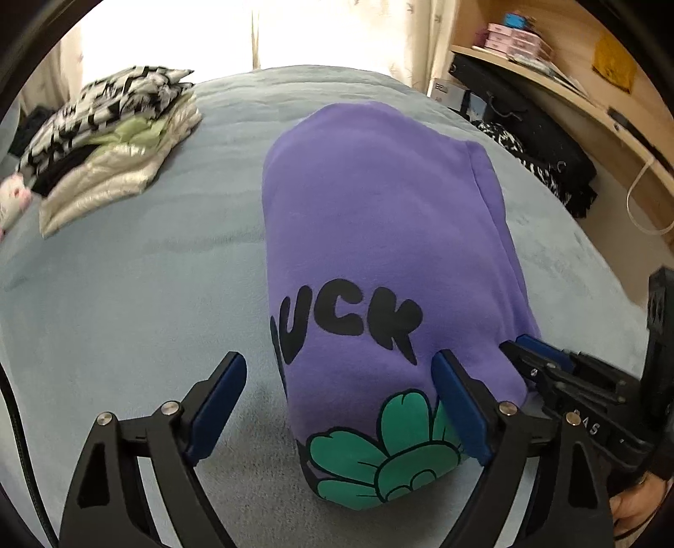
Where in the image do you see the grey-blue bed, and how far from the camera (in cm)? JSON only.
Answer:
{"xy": [126, 295], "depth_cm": 17.7}

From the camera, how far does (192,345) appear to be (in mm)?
159

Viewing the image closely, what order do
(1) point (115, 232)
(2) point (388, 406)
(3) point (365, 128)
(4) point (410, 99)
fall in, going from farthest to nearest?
(4) point (410, 99) → (1) point (115, 232) → (3) point (365, 128) → (2) point (388, 406)

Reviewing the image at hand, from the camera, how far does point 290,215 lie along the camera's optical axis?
0.140 metres

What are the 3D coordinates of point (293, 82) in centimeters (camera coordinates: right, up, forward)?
(-13.3, 63.6, 62.1)

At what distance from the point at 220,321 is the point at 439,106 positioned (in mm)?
811

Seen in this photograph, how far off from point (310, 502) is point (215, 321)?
0.136 metres

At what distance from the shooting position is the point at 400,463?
90 mm

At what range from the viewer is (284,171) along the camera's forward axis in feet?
0.519

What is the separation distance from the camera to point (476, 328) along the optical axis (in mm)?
120

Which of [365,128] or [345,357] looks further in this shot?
[365,128]

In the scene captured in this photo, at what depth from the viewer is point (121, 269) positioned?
0.195 metres

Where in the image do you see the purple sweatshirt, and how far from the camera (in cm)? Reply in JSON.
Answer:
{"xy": [370, 236], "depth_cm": 12.4}

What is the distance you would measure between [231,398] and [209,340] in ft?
0.267

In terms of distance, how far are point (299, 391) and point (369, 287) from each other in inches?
2.15

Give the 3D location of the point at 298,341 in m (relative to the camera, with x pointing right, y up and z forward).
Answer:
(-0.016, -0.024, 0.109)

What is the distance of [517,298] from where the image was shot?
0.160m

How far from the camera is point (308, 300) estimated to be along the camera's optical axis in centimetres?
11.5

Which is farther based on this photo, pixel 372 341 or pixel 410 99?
pixel 410 99
